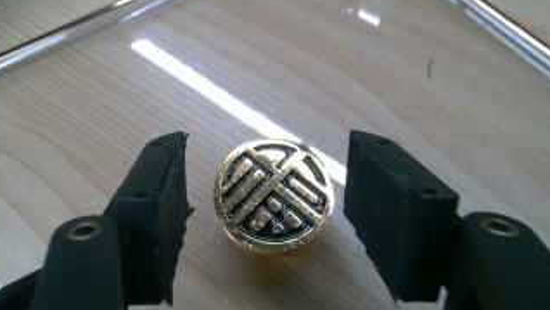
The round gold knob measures 0.029 metres across.
